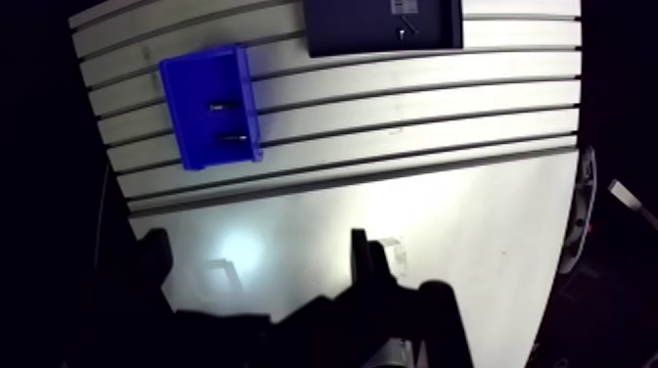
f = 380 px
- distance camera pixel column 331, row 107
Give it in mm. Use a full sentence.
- The range from the camera to pixel column 331, row 107 is 523 millimetres.
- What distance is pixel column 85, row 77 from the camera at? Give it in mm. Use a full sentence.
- Relative to the camera, pixel column 85, row 77 sits at a depth of 479 millimetres.
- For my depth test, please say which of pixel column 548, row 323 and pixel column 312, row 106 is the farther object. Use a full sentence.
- Measured from the camera, the farther of pixel column 548, row 323 and pixel column 312, row 106 is pixel column 548, row 323.
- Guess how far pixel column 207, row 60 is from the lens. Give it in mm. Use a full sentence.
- In this image, the depth of pixel column 207, row 60 is roughly 482 millimetres.
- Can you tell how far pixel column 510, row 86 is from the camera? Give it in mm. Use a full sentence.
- From the viewpoint of this photo, pixel column 510, row 86 is 510 millimetres away.
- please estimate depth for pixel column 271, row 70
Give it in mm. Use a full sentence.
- The image puts pixel column 271, row 70 at a depth of 496 millimetres.
